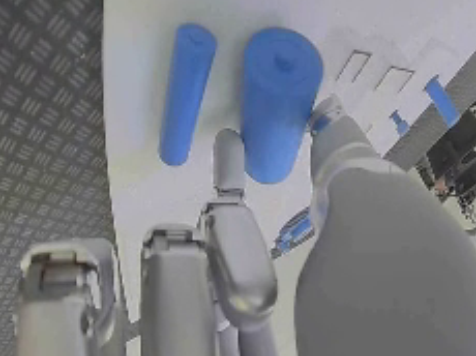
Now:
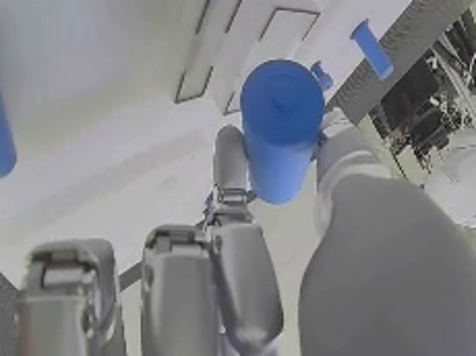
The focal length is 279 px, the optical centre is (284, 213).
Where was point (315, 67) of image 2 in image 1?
[394, 115]
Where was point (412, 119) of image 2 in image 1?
[457, 167]
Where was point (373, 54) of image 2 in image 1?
[443, 104]
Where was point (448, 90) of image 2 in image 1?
out of view
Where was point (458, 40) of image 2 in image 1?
out of view
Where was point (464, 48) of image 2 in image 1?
out of view
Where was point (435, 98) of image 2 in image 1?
out of view
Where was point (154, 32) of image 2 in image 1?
hidden
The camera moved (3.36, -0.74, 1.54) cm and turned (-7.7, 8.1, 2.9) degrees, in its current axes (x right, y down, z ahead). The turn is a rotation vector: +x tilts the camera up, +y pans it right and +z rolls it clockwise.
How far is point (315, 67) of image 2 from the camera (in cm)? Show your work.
Match in image 1: (394, 115)
Lens distortion: too large to triangulate
Depth by eye: about 22.6 cm
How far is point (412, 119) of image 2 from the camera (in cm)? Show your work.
Match in image 1: (457, 167)
Lens distortion: too large to triangulate
Depth by eye: about 168.1 cm
